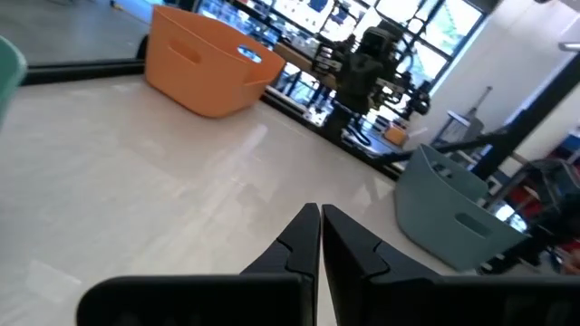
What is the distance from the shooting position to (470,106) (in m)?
3.780

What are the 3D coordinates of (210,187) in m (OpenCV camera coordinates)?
(-0.105, 0.028, 0.378)

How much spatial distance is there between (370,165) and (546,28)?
13.410ft

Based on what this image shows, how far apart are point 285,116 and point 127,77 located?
15.32 inches

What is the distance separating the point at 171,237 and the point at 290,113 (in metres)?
0.546

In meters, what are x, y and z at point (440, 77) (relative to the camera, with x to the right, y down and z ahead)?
(1.942, -1.162, 3.816)

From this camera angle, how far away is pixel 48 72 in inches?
15.09

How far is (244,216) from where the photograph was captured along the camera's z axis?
0.365m

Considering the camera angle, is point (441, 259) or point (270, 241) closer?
point (270, 241)

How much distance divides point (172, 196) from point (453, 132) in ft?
13.980

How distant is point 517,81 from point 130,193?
14.856 feet

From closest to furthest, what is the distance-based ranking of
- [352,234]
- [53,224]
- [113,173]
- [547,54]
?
[352,234] < [53,224] < [113,173] < [547,54]

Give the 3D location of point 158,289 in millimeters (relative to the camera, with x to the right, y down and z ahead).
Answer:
(-16, 15, 35)

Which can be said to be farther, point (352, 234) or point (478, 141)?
point (478, 141)

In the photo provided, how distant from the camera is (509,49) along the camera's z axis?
138.24 inches

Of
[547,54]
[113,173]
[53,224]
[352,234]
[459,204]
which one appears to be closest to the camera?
[352,234]

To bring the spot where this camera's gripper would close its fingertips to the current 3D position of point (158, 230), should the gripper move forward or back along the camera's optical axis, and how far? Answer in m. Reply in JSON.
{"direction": "forward", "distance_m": 0.175}

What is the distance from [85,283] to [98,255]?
0.026m

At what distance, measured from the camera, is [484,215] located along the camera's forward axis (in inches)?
18.45

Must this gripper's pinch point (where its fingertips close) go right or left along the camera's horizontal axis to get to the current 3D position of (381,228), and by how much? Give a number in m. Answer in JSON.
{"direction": "right", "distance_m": 0.146}

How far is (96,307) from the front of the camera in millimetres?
36

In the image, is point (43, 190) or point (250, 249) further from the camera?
point (250, 249)

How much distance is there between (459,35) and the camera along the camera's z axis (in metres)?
3.644

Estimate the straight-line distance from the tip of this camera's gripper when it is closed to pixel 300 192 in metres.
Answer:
0.377

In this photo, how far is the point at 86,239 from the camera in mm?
243

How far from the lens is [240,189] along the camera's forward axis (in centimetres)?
40.7

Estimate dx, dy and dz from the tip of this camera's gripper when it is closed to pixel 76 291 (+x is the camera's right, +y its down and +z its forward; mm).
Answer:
(-164, 70, 97)
